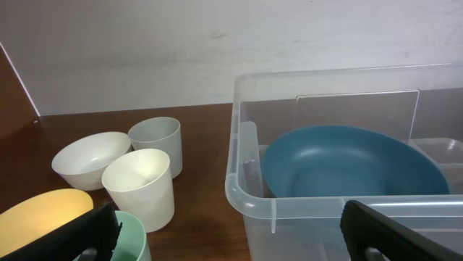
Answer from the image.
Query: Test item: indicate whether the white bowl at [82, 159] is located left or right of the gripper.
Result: left
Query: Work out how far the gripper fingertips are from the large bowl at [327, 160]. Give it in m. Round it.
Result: 0.29 meters
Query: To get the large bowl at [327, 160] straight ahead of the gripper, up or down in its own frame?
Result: down
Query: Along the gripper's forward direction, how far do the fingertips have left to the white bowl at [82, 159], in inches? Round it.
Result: 11 inches
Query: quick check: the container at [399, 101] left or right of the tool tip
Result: right
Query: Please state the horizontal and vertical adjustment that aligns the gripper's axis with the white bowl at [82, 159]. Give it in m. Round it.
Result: left: 0.26 meters; down: 0.15 meters
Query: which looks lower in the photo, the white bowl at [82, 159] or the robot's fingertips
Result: the robot's fingertips
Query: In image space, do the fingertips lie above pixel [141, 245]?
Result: yes
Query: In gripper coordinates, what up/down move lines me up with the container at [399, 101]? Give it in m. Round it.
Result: down: 0.05 meters
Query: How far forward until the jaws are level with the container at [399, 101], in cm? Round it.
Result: 28 centimeters
